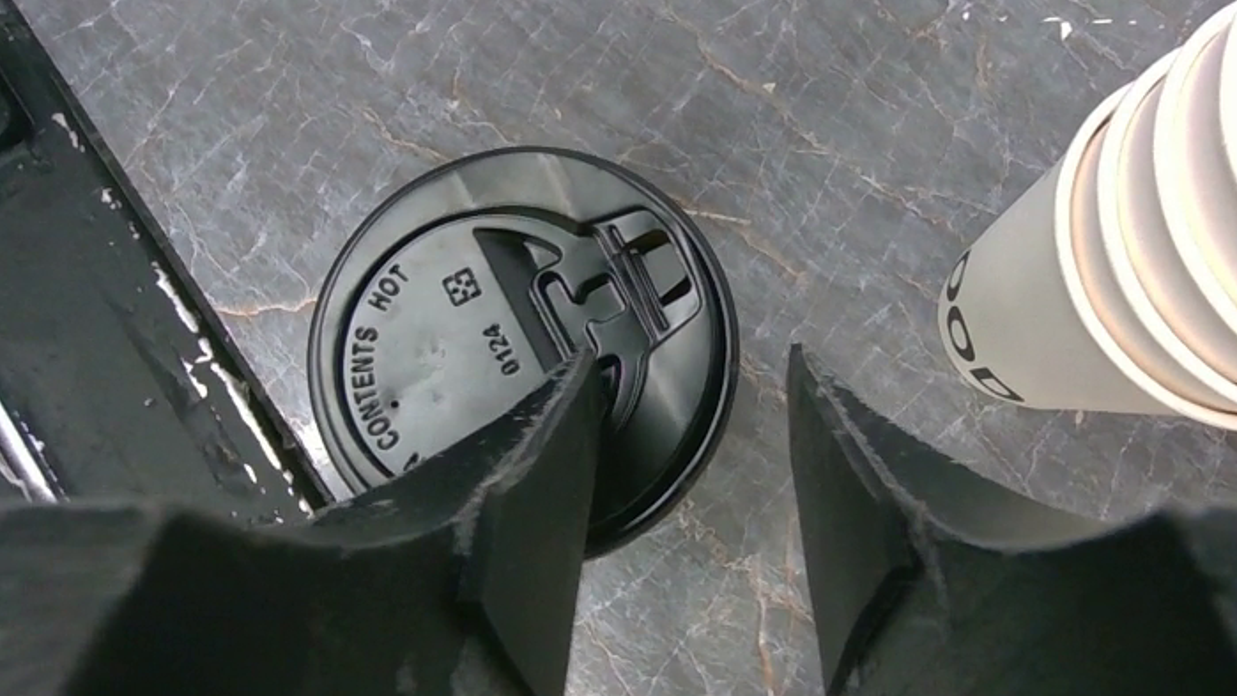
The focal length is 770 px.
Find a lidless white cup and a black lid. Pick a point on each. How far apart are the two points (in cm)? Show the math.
Lidless white cup: at (1218, 243), depth ≈ 13.2 cm
Black lid: at (530, 257), depth ≈ 15.8 cm
Gap across the image ≈ 12.6 cm
Depth gap = 15.8 − 13.2 = 2.6 cm
Straight-line distance = √(gap across the image² + depth gap²) = √(12.6² + 2.6²) = 12.9 cm
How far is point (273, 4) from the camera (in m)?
0.292
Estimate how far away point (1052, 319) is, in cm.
19.0
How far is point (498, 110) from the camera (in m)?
0.289
